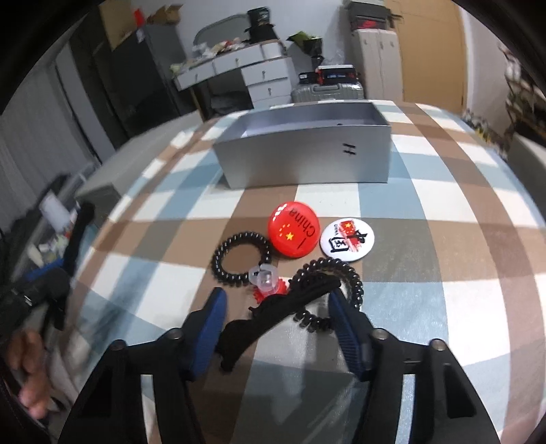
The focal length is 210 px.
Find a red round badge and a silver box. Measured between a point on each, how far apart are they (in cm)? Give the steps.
Red round badge: pixel (292, 227), depth ~ 15.6 cm
Silver box: pixel (332, 142), depth ~ 17.6 cm
Gap across the image ~ 8.9 cm
Depth gap = 17.6 - 15.6 = 2.0 cm
Total distance = sqrt(gap across the image**2 + depth gap**2) = sqrt(8.9**2 + 2.0**2) = 9.1 cm
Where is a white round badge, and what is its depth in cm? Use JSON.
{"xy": [347, 239], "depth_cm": 15.4}
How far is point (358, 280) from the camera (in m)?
0.13
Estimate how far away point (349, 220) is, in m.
0.17
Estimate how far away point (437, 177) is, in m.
0.18
